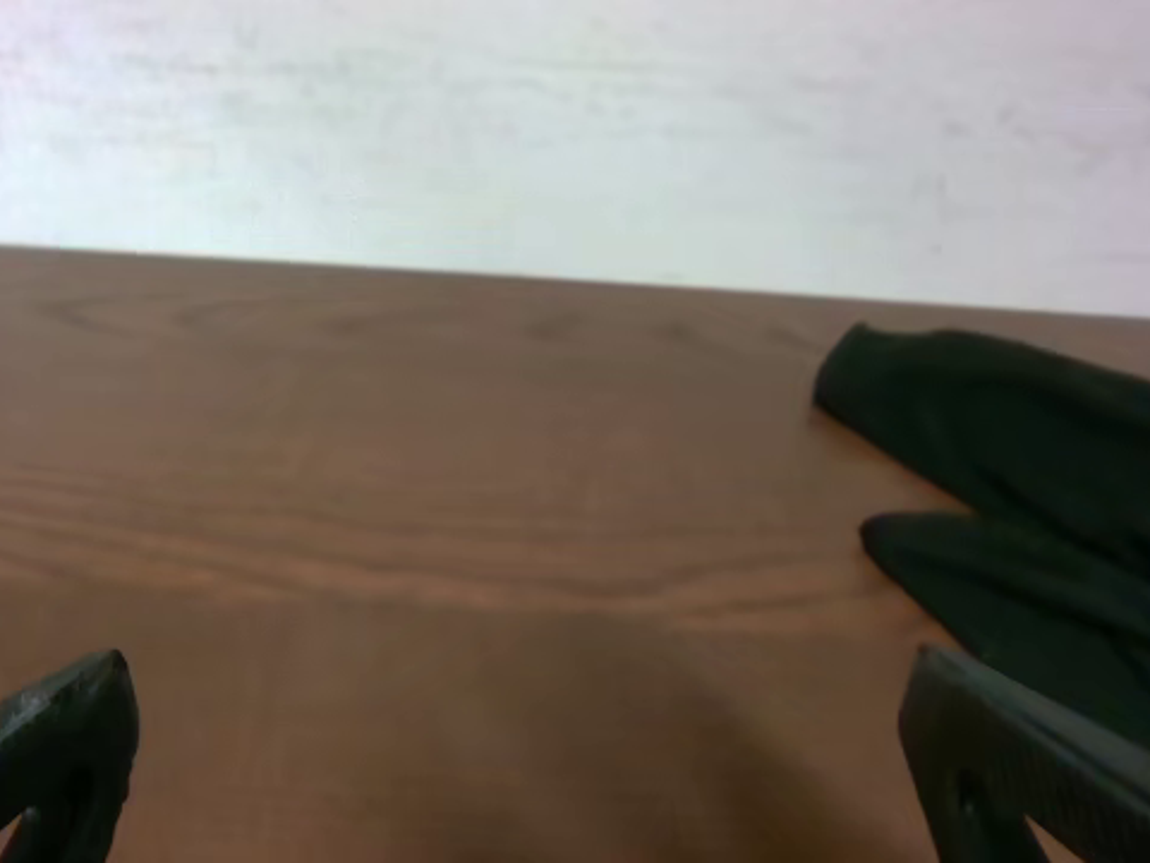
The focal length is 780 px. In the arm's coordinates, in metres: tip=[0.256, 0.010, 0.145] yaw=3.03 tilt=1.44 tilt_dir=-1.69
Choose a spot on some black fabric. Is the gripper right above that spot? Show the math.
Black fabric: at (1108, 576)
Going straight down, the gripper lands: below the picture
Offset right in the picture ≈ 0.262 m
Offset up in the picture ≈ 0.189 m
Picture right, in the arm's axes = (cos(yaw), sin(yaw)) = (cos(3.03), sin(3.03)) = (-0.994, 0.111)
Picture up, in the arm's axes = (-sin(yaw), cos(yaw)) = (-0.111, -0.994)
Move = offset right × picture right + offset up × picture up = 0.262 × (-0.994, 0.111) + 0.189 × (-0.111, -0.994) = (-0.281, -0.159) m
Goal = tip + move = (0.256, 0.010) + (-0.281, -0.159) = (-0.025, -0.149) m
Distance to move = √((-0.281)² + (-0.159)²) = 0.323 m
Lined up (within 0.02 m)? 0.323 ≥ 0.02, so no
